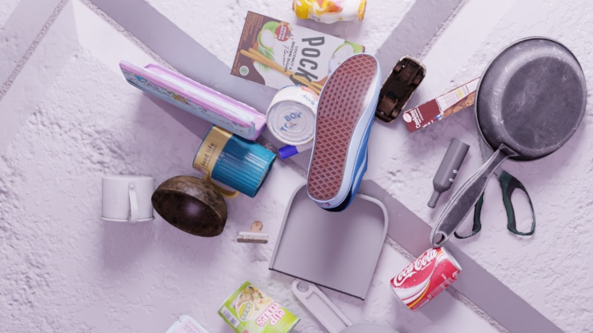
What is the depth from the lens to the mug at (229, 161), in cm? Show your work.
Edge pixels: (200, 144), (266, 177)
Physical span parallel to the image plane ≈ 11.5 cm
Span in pixels = √((266 - 200)² + (177 - 144)²) = 74 px
Focal length ≈ 750 px
Distance from the camera = focal length × physical span / span in pixels = 750 × 11.5 / 74 = 116.6 cm
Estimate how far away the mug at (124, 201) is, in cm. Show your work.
Edge pixels: (101, 192), (153, 192)
Physical span parallel to the image plane ≈ 8.2 cm
Span in pixels = 153 - 101 = 52 px
Distance from the camera = focal length × physical span / span in pixels = 750 × 8.2 / 52 = 118.3 cm
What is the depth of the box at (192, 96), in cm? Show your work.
Edge pixels: (119, 63), (263, 129)
Physical span parallel to the image plane ≈ 23.6 cm
Span in pixels = √((263 - 119)² + (129 - 63)²) = 158 px
Distance from the camera = focal length × physical span / span in pixels = 750 × 23.6 / 158 = 112.0 cm
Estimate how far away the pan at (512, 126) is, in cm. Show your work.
Edge pixels: (506, 48), (442, 245)
Physical span parallel to the image plane ≈ 31.0 cm
Span in pixels = √((506 - 442)² + (245 - 48)²) = 207 px
Distance from the camera = focal length × physical span / span in pixels = 750 × 31.0 / 207 = 112.3 cm
